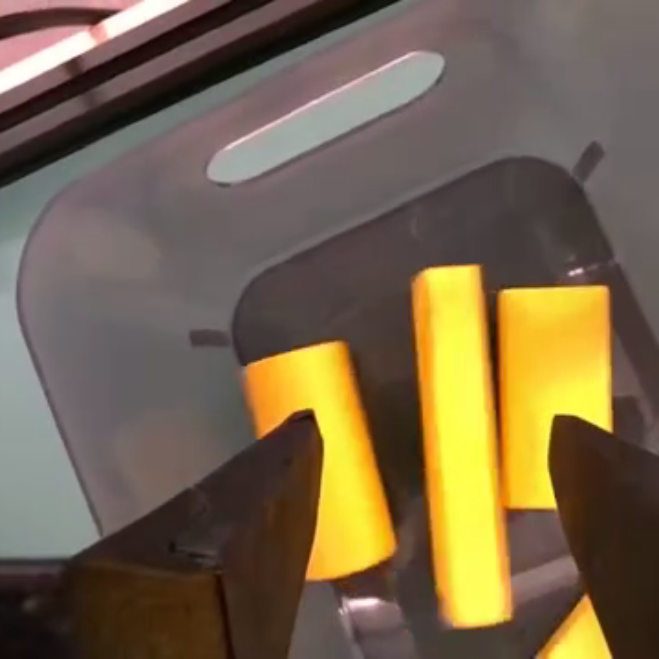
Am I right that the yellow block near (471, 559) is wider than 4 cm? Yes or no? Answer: No.
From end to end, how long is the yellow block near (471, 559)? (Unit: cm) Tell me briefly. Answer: Best guess, 8.6 cm.
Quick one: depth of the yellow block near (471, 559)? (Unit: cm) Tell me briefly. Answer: Estimated at 14.0 cm.
